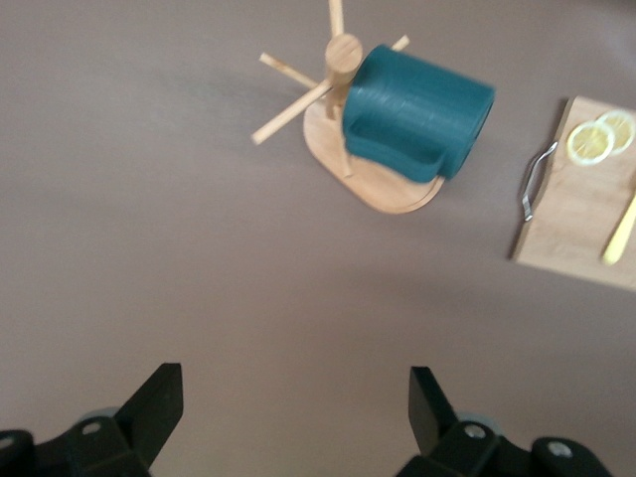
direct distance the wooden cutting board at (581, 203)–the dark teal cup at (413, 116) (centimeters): 41
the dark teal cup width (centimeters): 10
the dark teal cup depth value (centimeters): 27
